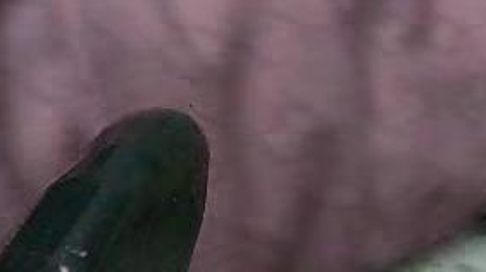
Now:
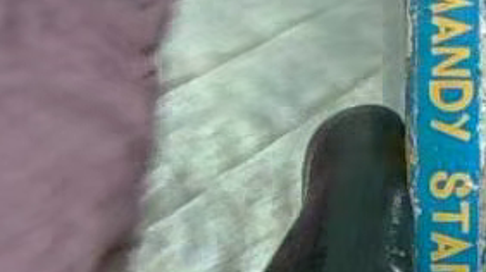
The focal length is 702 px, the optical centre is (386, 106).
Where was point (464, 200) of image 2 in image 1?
out of view
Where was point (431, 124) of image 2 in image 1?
moved
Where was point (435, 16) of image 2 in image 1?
moved
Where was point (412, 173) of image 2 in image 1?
moved
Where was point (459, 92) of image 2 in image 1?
moved
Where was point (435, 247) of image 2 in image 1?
out of view
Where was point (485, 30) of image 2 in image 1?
moved
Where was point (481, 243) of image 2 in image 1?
out of view
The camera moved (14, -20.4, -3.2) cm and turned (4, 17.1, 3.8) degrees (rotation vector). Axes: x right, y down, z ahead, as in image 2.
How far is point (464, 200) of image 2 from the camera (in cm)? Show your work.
Match in image 1: out of view, so can't triangulate
Estimated depth: about 6.7 cm
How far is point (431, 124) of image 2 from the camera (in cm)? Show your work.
Match in image 1: it moved, so can't triangulate
Estimated depth: about 6.7 cm
